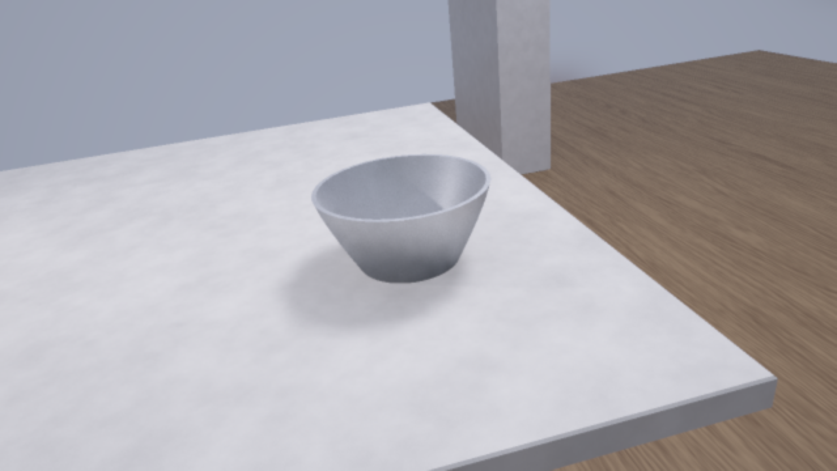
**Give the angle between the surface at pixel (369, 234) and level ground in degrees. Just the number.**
70

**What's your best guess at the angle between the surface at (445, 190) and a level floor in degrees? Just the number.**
66

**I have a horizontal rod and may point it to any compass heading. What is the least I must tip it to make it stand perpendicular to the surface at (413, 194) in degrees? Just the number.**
24

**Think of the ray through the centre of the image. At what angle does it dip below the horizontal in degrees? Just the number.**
26

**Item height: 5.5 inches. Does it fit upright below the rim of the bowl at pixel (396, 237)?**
no

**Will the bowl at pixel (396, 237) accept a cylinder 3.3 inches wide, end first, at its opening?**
yes

